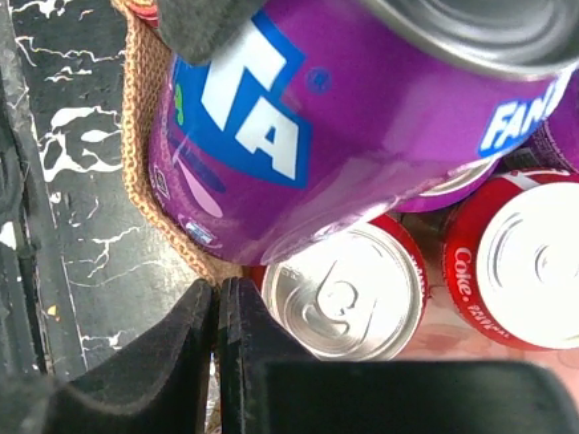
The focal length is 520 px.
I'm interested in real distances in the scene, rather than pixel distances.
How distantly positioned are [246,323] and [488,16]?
68 millimetres

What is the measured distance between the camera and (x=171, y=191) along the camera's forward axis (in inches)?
5.25

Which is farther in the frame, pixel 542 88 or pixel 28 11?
pixel 28 11

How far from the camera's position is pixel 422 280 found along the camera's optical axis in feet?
0.573

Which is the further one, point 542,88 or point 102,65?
point 102,65

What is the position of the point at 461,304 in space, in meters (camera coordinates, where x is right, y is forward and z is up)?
(0.060, 0.187, -0.031)

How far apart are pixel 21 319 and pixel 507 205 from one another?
271mm

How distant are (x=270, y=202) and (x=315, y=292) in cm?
7.5

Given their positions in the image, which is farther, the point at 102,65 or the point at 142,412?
the point at 102,65

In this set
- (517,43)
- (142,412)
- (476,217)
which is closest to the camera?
(142,412)

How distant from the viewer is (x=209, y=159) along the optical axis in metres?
0.102

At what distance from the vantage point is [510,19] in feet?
0.235

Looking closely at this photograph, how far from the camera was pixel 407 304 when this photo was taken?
0.567ft

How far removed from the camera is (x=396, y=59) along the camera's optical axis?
67 mm

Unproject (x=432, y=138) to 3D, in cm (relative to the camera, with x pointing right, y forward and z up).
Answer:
(2.0, 7.5, 1.1)

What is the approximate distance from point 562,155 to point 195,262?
13.0 centimetres

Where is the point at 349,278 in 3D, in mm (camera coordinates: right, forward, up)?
(19, 173, -20)

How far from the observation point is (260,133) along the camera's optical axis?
8.5 centimetres

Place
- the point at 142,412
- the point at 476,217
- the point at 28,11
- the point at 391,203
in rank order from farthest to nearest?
the point at 28,11
the point at 476,217
the point at 391,203
the point at 142,412

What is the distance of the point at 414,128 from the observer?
0.240ft

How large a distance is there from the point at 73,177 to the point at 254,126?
240 millimetres

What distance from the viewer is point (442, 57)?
0.218 feet
